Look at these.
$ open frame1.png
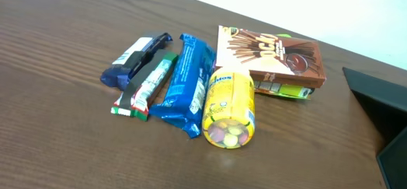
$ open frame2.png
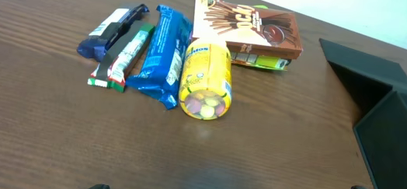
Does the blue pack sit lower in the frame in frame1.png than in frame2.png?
yes

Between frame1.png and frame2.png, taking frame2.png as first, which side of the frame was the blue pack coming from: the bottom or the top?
the top

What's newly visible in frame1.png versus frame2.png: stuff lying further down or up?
up

